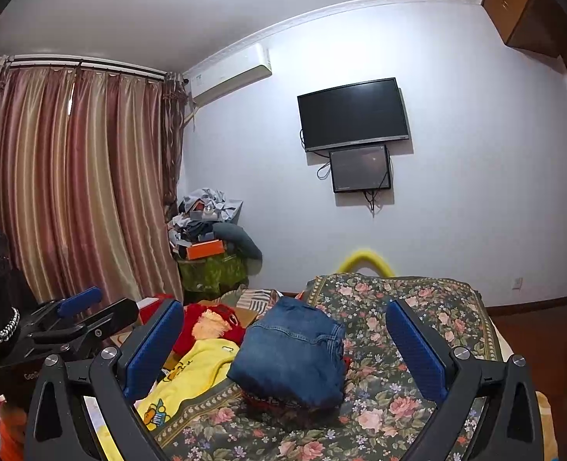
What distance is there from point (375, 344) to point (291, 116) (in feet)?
5.33

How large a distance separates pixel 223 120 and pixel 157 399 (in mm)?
2111

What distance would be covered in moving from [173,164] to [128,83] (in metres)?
0.96

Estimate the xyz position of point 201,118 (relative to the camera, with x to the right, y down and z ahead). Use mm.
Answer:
(-810, -1108, 2077)

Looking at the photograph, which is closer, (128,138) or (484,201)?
(484,201)

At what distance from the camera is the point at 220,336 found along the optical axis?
762 millimetres

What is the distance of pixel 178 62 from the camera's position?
1.78 metres

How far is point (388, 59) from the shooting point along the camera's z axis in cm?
125.8

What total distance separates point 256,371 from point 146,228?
1.72m

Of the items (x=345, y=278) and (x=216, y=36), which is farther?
(x=216, y=36)

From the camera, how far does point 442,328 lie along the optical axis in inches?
22.59

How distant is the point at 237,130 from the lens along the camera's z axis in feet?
6.28

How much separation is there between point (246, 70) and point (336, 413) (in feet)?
7.04

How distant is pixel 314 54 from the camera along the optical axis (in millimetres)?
1489

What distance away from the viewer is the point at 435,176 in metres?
1.31

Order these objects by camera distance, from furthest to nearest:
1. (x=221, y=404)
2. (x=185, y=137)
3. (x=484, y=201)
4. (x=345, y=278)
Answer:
(x=185, y=137), (x=484, y=201), (x=345, y=278), (x=221, y=404)

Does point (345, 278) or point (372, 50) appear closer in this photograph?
point (345, 278)

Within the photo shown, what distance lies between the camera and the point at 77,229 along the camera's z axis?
1.22 meters

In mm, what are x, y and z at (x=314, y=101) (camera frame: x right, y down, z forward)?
(221, -915, 1511)

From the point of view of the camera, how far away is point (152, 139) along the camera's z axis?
1.83 meters

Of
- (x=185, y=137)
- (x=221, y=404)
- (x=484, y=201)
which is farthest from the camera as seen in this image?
(x=185, y=137)

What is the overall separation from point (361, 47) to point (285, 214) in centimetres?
146.4

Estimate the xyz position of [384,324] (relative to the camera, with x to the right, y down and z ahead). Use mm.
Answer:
(347, 321, 725)
